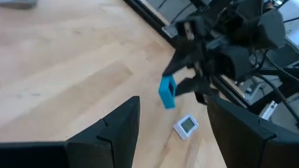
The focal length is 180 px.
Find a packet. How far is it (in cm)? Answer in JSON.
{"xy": [167, 92], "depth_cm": 26.4}
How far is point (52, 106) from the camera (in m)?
0.254
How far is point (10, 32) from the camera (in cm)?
29.1
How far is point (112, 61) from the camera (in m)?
0.402
